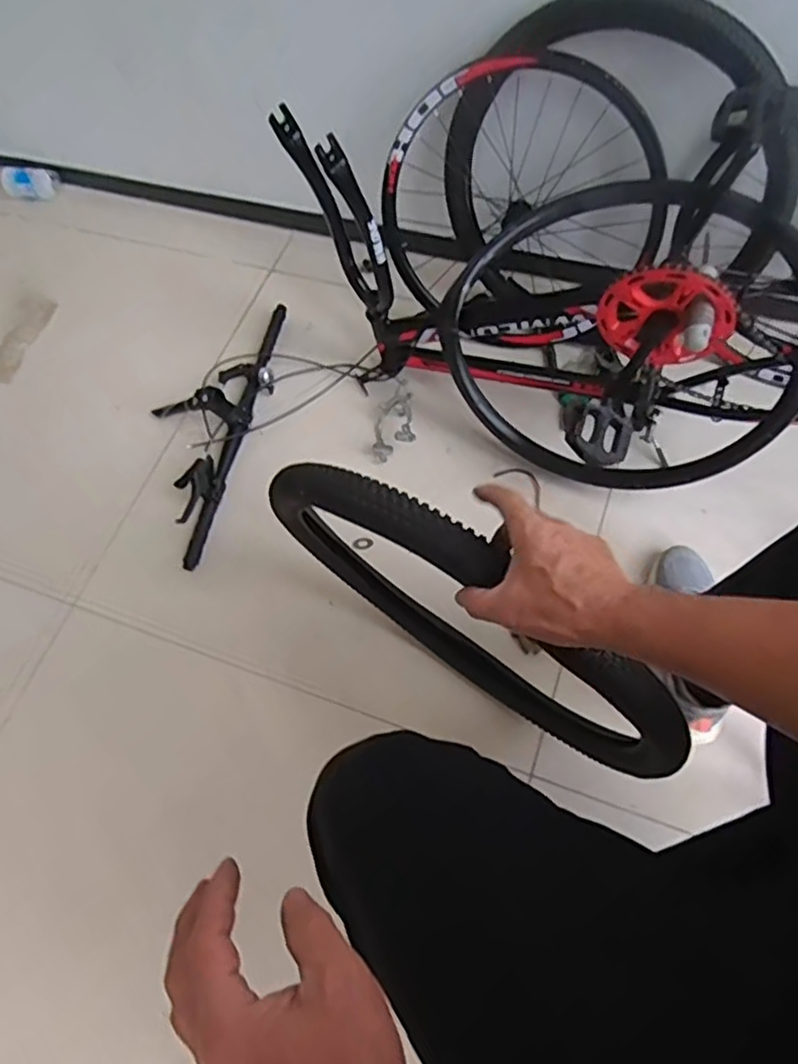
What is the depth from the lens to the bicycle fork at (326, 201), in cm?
98.1
